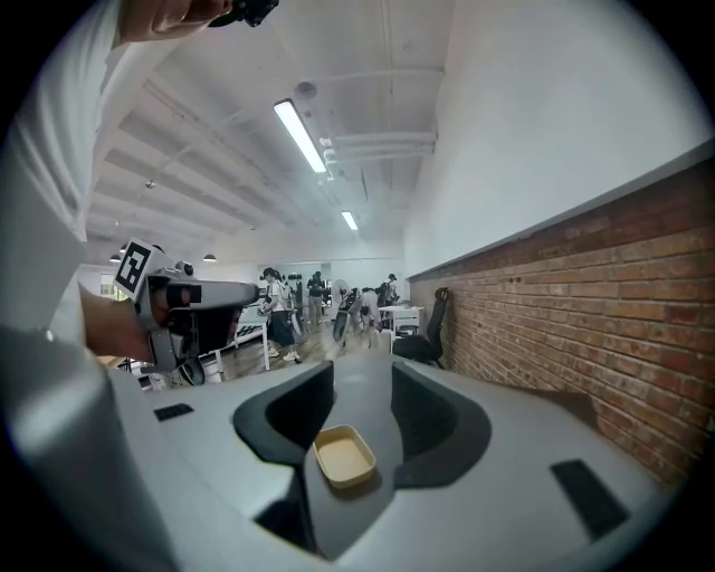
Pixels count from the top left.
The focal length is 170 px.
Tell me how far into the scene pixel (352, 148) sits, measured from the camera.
164.5 centimetres.
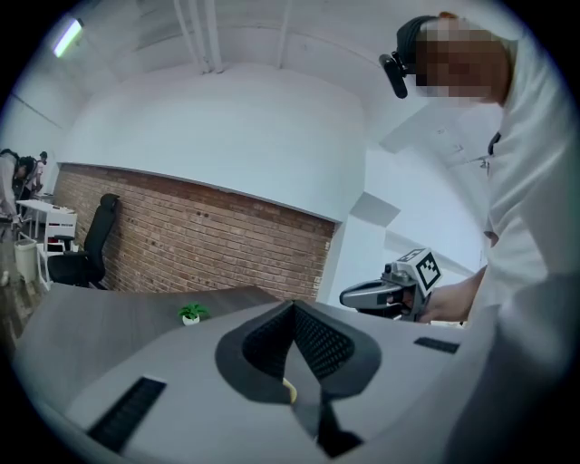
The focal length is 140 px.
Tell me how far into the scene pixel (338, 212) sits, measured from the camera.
104.4 centimetres.
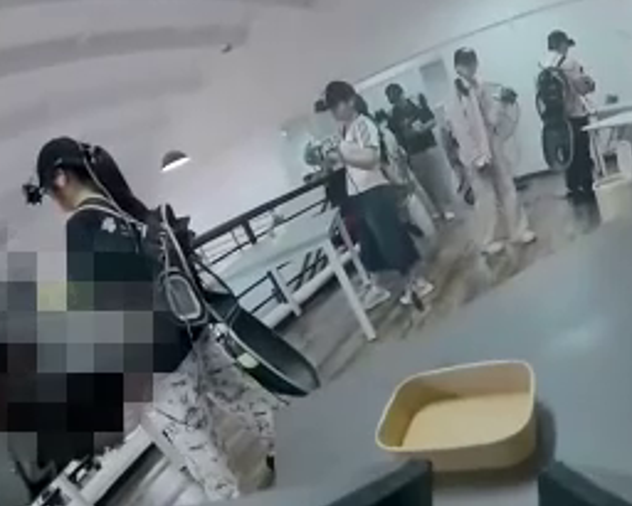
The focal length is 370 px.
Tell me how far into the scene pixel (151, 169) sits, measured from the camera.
563.3 centimetres.
